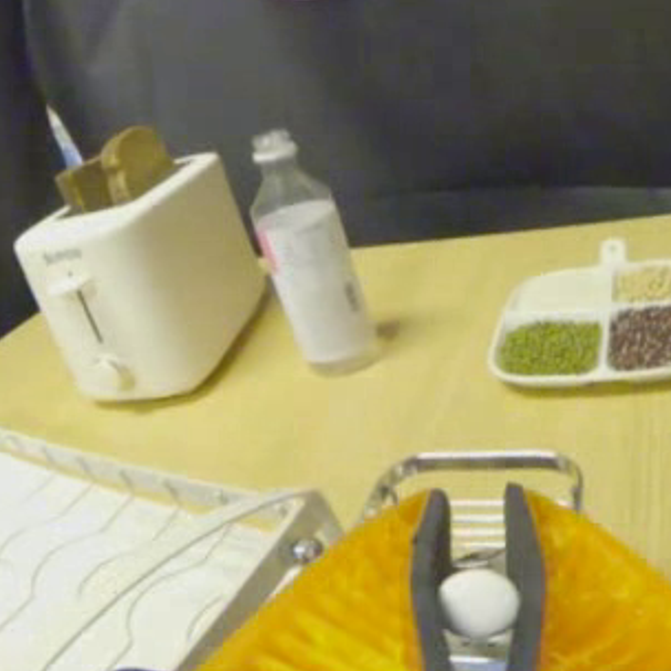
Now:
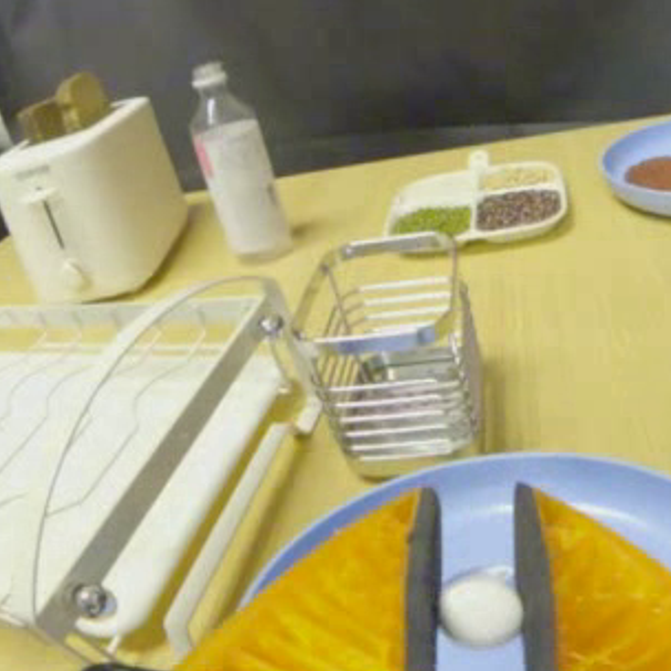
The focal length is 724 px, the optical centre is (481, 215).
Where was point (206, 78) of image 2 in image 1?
[270, 150]
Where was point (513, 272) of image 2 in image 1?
[652, 432]
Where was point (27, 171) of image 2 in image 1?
[57, 252]
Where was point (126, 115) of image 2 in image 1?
[186, 180]
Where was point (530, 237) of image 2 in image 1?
out of view
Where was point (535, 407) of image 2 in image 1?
hidden
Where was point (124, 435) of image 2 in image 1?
[138, 612]
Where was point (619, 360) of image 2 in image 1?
out of view
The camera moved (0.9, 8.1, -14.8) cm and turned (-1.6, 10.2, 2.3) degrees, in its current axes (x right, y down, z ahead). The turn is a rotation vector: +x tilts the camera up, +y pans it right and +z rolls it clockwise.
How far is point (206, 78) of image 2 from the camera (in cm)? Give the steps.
In image 1: (270, 150)
Lens distortion: too large to triangulate
Estimated depth ≈ 61.3 cm
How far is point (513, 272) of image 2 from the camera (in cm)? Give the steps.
In image 1: (652, 432)
Lens distortion: too large to triangulate
Estimated depth ≈ 56.6 cm
